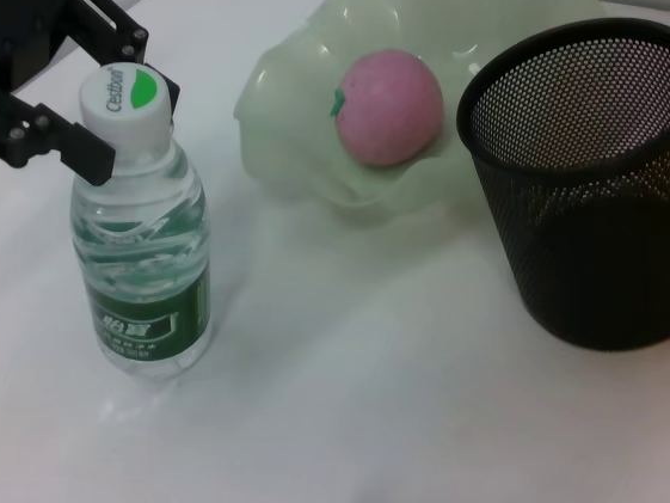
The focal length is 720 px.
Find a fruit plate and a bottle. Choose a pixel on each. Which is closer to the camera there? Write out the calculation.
Fruit plate: at (300, 169), depth ~ 40.0 cm
Bottle: at (142, 258), depth ~ 30.5 cm
Compare the depths: 30.5 < 40.0
Closer: bottle
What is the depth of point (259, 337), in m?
0.381
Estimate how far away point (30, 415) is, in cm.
41.4
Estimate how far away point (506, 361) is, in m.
0.311
